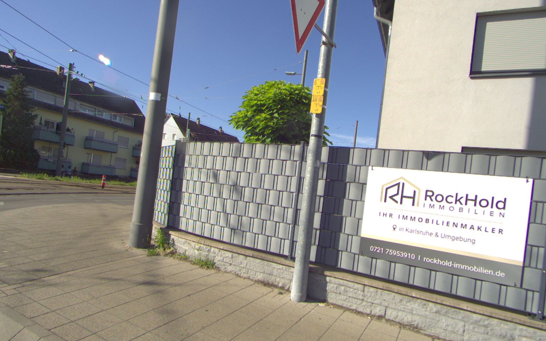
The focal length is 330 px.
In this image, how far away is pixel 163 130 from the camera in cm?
539

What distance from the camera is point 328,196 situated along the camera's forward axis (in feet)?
13.3

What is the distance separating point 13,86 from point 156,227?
30.6 metres

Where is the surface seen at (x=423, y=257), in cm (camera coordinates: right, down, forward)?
(160, 90, 351)

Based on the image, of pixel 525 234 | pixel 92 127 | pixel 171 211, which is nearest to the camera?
pixel 525 234

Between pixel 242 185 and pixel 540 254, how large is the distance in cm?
335

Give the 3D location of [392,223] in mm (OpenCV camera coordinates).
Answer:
(1339, 573, 3705)

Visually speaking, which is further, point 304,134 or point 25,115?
point 25,115

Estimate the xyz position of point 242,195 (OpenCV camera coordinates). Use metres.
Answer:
(-0.43, 0.35, 4.62)

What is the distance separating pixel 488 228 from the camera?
3300mm

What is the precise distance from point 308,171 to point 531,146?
5.94 m

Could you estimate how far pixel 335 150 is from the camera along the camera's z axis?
13.2 ft

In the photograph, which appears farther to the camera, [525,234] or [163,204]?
[163,204]

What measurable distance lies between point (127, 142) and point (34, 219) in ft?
130

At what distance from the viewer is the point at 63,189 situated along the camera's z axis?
16825 mm

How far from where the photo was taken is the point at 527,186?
3.21m

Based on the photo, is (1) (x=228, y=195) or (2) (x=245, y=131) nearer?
(1) (x=228, y=195)

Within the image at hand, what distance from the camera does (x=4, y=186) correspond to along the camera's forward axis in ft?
45.8

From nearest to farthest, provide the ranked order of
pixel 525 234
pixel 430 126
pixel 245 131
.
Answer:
pixel 525 234
pixel 245 131
pixel 430 126

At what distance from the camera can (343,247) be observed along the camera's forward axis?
3.90 m

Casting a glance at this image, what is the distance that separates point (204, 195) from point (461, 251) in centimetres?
342

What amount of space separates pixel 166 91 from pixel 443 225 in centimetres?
448

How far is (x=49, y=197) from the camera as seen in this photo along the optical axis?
1239 cm
